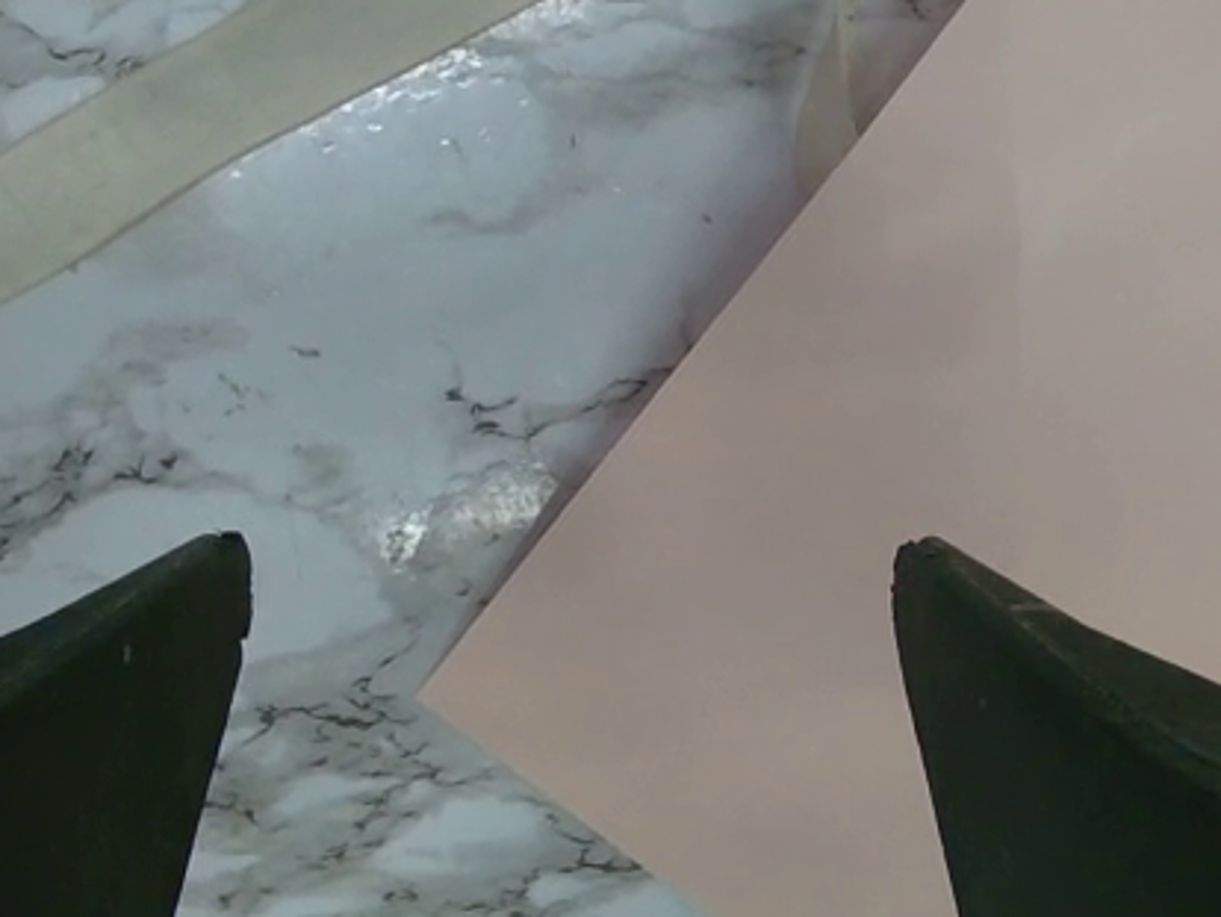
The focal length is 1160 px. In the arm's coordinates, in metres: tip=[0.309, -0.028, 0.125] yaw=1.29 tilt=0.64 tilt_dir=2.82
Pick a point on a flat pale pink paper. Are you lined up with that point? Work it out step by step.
Flat pale pink paper: at (1139, 287)
Spot straight below the gripper: (571, 389)
Offset right in the picture ~ 0.124 m
Offset up in the picture ~ 0.022 m
Picture right, in the arm's axes = (cos(yaw), sin(yaw)) = (cos(1.29), sin(1.29)) = (0.277, 0.961)
Picture up, in the arm's axes = (-sin(yaw), cos(yaw)) = (-0.961, 0.277)
Move = offset right * picture right + offset up * picture up = 0.124 * (0.277, 0.961) + 0.022 * (-0.961, 0.277) = (0.013, 0.125) m
Target = tip + move = (0.309, -0.028) + (0.013, 0.125) = (0.322, 0.097) m
Length of the move = sqrt(0.013**2 + 0.125**2) = 0.126 m
Lined up (within 0.02 m)? 0.126 >= 0.02, so no
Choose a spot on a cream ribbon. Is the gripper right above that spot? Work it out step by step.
Cream ribbon: at (255, 66)
Spot straight below the gripper: (571, 389)
Offset right in the picture ~ -0.064 m
Offset up in the picture ~ 0.069 m
Picture right, in the arm's axes = (cos(yaw), sin(yaw)) = (cos(1.29), sin(1.29)) = (0.277, 0.961)
Picture up, in the arm's axes = (-sin(yaw), cos(yaw)) = (-0.961, 0.277)
Move = offset right * picture right + offset up * picture up = -0.064 * (0.277, 0.961) + 0.069 * (-0.961, 0.277) = (-0.084, -0.042) m
Target = tip + move = (0.309, -0.028) + (-0.084, -0.042) = (0.225, -0.070) m
Length of the move = sqrt((-0.084)**2 + (-0.042)**2) = 0.094 m
Lined up (within 0.02 m)? 0.094 >= 0.02, so no
